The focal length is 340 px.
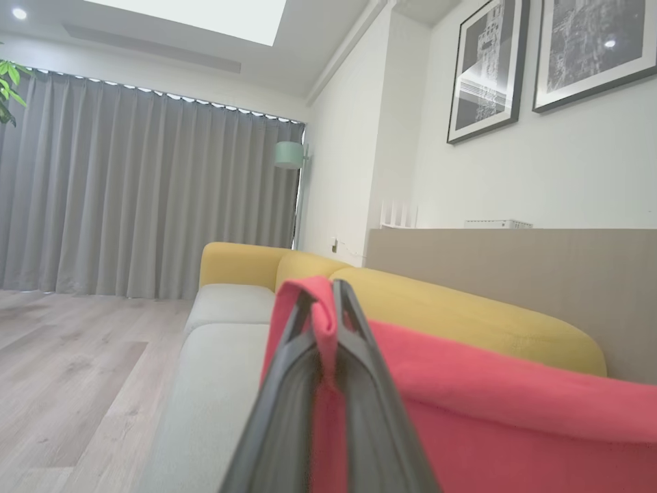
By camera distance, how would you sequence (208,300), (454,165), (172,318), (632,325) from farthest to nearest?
1. (172,318)
2. (208,300)
3. (454,165)
4. (632,325)

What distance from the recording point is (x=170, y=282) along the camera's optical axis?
3.52 meters

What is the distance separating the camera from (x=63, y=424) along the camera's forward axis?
118.0cm

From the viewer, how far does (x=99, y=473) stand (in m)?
0.97

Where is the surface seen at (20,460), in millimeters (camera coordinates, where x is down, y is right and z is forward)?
(679, -980, 964)

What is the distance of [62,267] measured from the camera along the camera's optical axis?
319.0 cm

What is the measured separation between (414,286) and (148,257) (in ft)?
10.43

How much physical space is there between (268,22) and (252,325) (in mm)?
2444

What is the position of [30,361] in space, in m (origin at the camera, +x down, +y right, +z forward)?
(0.599, -1.561, 1.646)

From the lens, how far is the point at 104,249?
3305 mm

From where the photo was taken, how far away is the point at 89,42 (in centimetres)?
316.6

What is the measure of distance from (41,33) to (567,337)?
454.5cm

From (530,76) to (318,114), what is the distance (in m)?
2.38

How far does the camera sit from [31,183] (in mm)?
3122

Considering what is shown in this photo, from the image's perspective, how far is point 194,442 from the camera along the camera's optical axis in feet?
2.12

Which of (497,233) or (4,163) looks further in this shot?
(4,163)

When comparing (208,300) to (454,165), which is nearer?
(454,165)

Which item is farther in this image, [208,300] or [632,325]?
[208,300]

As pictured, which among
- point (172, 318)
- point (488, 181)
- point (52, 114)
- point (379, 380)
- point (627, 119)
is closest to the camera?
point (379, 380)

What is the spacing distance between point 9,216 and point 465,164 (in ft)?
13.07

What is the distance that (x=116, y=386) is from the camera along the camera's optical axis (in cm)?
152.3

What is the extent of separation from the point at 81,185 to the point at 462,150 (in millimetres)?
3511

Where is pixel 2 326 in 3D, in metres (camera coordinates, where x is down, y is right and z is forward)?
(0.529, -2.154, 2.071)
